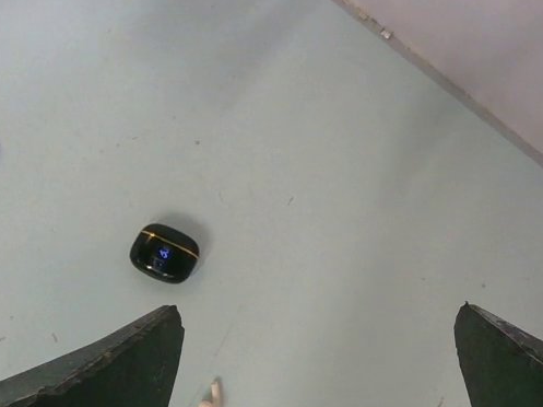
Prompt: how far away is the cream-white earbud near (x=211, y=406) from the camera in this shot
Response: 380 mm.

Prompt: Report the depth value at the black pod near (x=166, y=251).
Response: 390 mm.

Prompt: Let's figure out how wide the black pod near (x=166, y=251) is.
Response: 53 mm.

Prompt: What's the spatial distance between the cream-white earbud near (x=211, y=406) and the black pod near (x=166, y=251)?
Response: 132 mm.

